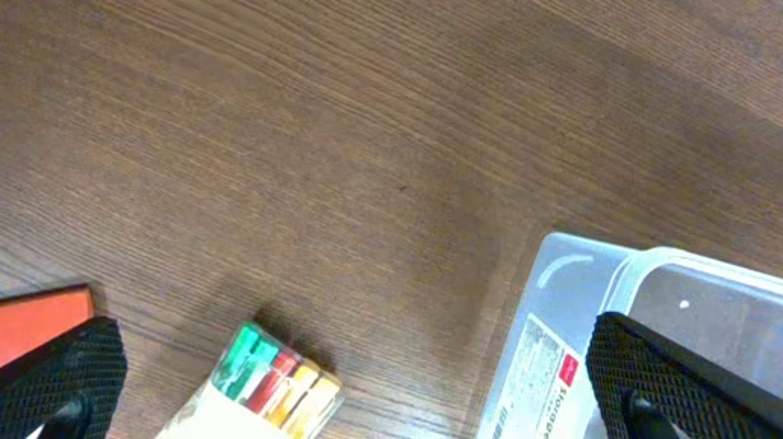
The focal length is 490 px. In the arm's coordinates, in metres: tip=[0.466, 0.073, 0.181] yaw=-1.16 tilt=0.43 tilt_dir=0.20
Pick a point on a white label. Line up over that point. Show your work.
White label: pixel (535, 414)
Where the gripper would land: (327, 213)
Error right in the image: about 0.097 m
Error up in the image: about -0.088 m
Image right, in the arm's axes = (cos(yaw), sin(yaw)) = (cos(-1.16), sin(-1.16)) = (0.399, -0.917)
Image up, in the arm's axes = (-sin(yaw), cos(yaw)) = (0.917, 0.399)
Move = error right * image right + error up * image up = 0.097 * (0.399, -0.917) + (-0.088) * (0.917, 0.399) = (-0.042, -0.124) m
New position = tip + move = (0.466, 0.073) + (-0.042, -0.124) = (0.424, -0.051) m
Distance to move = sqrt((-0.042)^2 + (-0.124)^2) = 0.131 m
Already lined up (within 0.02 m)? 0.131 >= 0.02, so no
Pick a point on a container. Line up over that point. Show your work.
Container: pixel (758, 323)
Where the gripper would land: (327, 213)
Error right in the image: about 0.279 m
Error up in the image: about -0.073 m
Image right, in the arm's axes = (cos(yaw), sin(yaw)) = (cos(-1.16), sin(-1.16)) = (0.399, -0.917)
Image up, in the arm's axes = (-sin(yaw), cos(yaw)) = (0.917, 0.399)
Move = error right * image right + error up * image up = 0.279 * (0.399, -0.917) + (-0.073) * (0.917, 0.399) = (0.044, -0.285) m
New position = tip + move = (0.466, 0.073) + (0.044, -0.285) = (0.510, -0.212) m
Distance to move = sqrt(0.044^2 + (-0.285)^2) = 0.288 m
Already lined up (within 0.02 m)? 0.288 >= 0.02, so no
